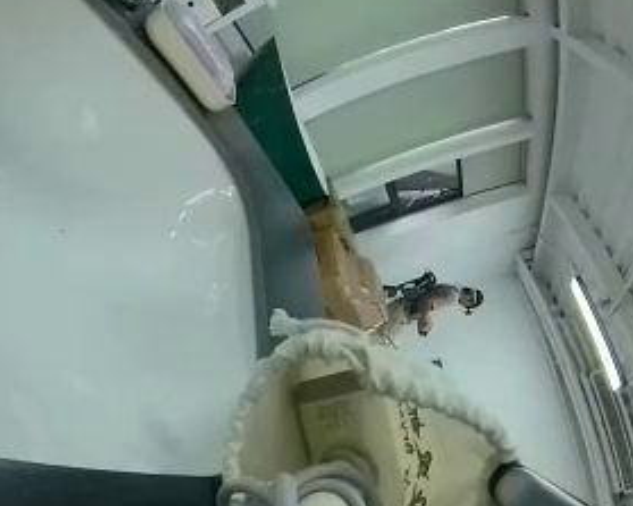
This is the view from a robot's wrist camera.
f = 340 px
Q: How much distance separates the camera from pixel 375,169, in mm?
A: 3360 mm.
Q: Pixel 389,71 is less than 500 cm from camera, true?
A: Yes.
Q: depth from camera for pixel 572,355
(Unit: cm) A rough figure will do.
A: 338 cm.
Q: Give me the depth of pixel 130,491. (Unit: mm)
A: 91 mm.
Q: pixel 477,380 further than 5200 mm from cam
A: No.
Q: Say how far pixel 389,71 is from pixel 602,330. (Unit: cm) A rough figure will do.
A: 283 cm.
